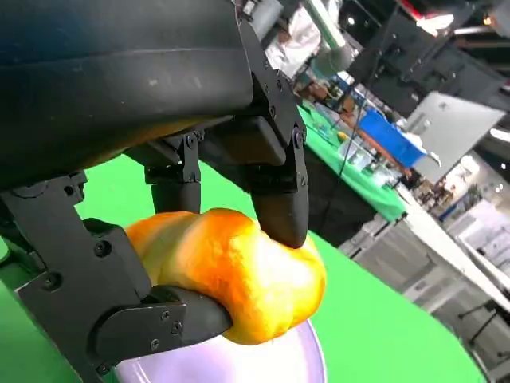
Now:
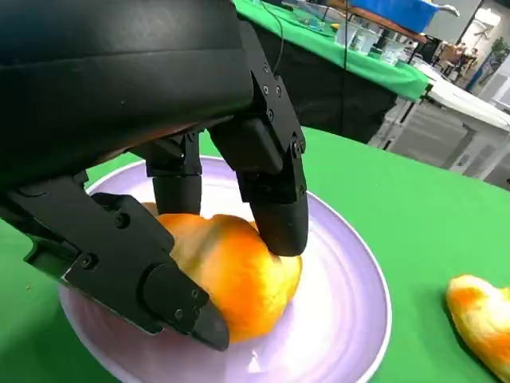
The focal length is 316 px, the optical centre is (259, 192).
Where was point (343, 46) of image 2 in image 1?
[342, 158]
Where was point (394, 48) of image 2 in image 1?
[383, 173]
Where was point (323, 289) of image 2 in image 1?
[275, 373]
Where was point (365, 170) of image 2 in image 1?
[332, 276]
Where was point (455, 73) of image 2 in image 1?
[432, 201]
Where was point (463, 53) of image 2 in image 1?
[443, 186]
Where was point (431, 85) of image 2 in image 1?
[406, 213]
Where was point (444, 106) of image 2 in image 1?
[414, 234]
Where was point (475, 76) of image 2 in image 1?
[449, 210]
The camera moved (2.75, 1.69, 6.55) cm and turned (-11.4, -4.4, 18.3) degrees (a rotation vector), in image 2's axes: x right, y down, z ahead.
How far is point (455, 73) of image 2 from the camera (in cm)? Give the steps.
Match in image 1: (432, 201)
Lens distortion: small
With the camera's turn undone = (432, 201) rotated by (11.4, 4.4, -18.3) degrees = (454, 74)
Shift in x = 454 − 455 = -1 px, too small to triangulate
Estimated depth ≈ 482.2 cm
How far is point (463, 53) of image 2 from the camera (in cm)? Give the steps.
Match in image 1: (443, 186)
Lens distortion: small
With the camera's turn undone = (443, 186) rotated by (11.4, 4.4, -18.3) degrees = (463, 53)
Shift in x = 463 − 463 = 0 px, too small to triangulate
Estimated depth ≈ 465.2 cm
